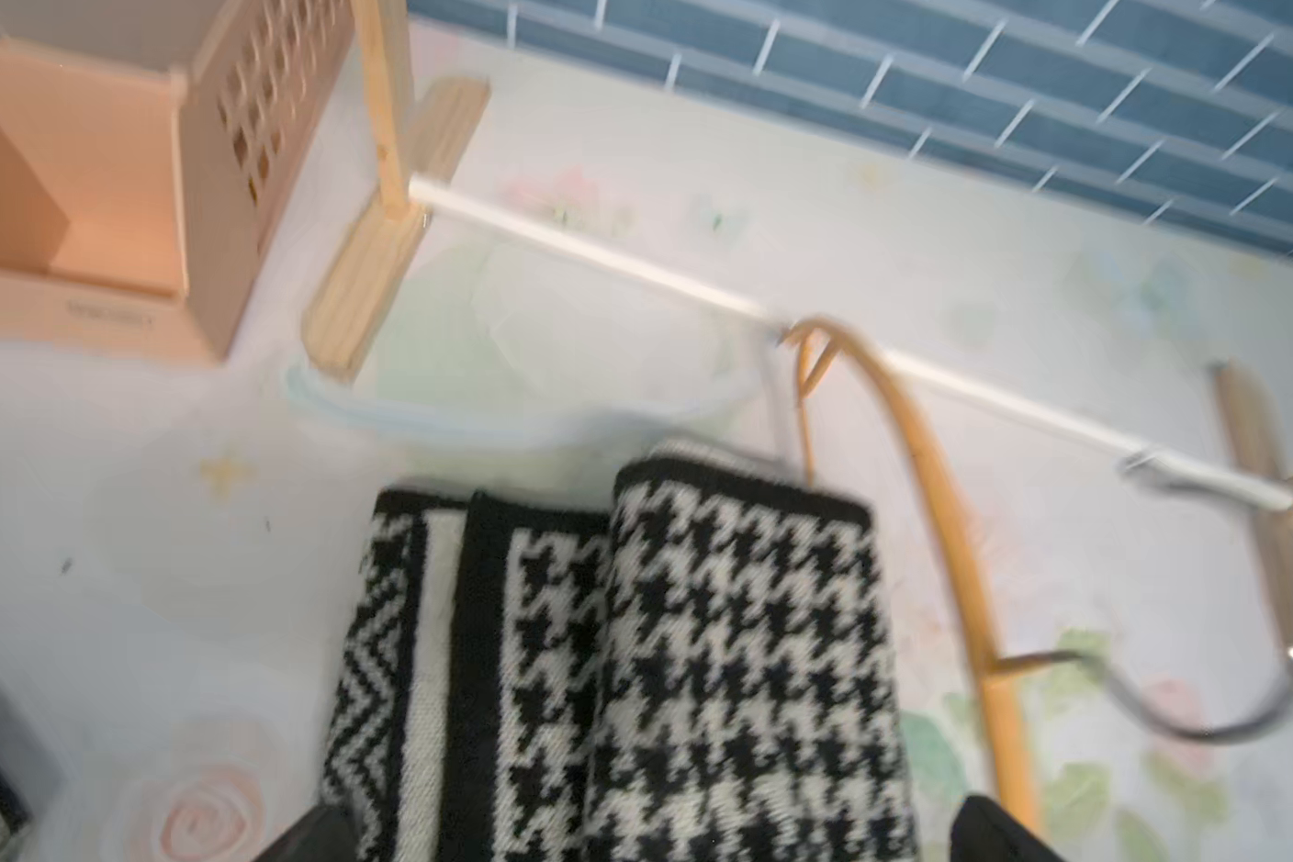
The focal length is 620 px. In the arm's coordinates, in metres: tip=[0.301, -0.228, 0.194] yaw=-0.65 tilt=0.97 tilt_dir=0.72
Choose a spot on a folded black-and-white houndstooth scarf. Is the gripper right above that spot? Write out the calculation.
Folded black-and-white houndstooth scarf: pixel (734, 632)
Where the gripper would land: (532, 803)
Error right in the image ~ 0.074 m
Error up in the image ~ 0.058 m
Image right, in the arm's axes = (cos(yaw), sin(yaw)) = (cos(-0.65), sin(-0.65)) = (0.796, -0.605)
Image up, in the arm's axes = (-sin(yaw), cos(yaw)) = (0.605, 0.796)
Move = error right * image right + error up * image up = 0.074 * (0.796, -0.605) + 0.058 * (0.605, 0.796) = (0.094, 0.001) m
Target = tip + move = (0.301, -0.228) + (0.094, 0.001) = (0.395, -0.227) m
Distance to move = sqrt(0.094**2 + 0.001**2) = 0.094 m
Lined up (within 0.02 m)? 0.094 >= 0.02, so no
